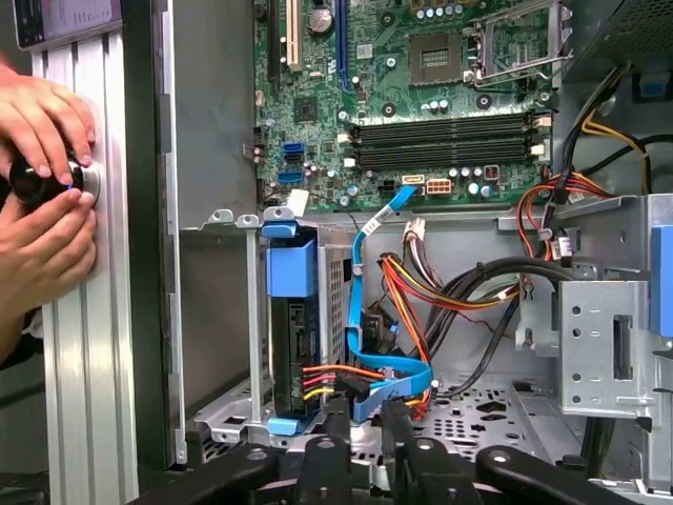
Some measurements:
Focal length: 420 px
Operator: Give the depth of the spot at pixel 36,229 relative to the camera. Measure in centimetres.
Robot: 40.2 cm
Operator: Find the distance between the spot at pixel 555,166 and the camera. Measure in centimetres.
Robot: 32.0 cm
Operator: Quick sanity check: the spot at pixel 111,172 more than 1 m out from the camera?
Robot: Nope
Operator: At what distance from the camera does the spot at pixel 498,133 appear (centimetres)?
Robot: 32.4 cm
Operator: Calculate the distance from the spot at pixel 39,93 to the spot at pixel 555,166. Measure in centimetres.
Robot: 47.5 cm
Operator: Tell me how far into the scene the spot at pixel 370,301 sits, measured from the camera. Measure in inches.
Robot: 14.5 in
